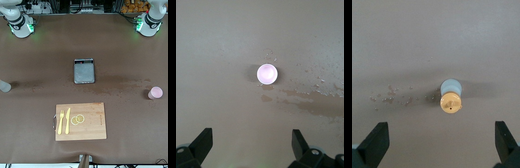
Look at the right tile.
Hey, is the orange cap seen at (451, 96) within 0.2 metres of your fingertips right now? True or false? False
